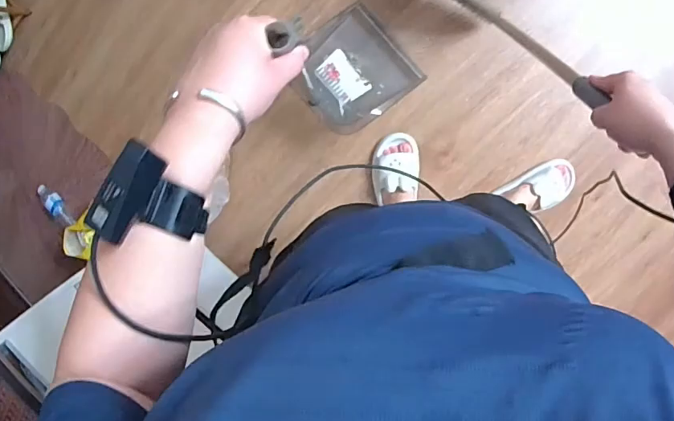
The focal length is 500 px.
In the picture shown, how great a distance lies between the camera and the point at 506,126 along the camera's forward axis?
1.30 meters

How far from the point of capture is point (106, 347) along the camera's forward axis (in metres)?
0.31

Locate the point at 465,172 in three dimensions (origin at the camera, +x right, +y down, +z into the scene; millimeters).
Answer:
(356, -108, 1346)

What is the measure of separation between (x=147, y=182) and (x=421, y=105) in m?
1.08

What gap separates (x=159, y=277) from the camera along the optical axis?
1.115 ft

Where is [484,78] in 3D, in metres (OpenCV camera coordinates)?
(0.386, -0.362, 1.262)

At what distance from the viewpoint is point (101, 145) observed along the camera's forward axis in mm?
1448

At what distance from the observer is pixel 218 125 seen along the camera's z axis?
371 millimetres

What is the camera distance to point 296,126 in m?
1.34

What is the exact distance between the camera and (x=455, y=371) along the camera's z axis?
19.3cm

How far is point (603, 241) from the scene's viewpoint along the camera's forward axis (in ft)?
4.38

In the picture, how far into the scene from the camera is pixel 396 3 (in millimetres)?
1216

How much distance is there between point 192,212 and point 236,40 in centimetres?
14.0

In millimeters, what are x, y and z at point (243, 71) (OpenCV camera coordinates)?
(-77, -110, 378)
